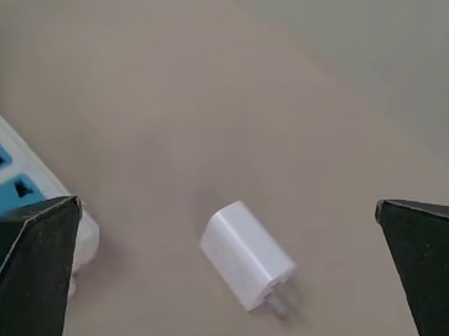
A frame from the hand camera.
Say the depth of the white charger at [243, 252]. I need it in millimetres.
Around 238 millimetres.
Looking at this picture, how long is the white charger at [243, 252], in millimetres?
Around 65 millimetres.
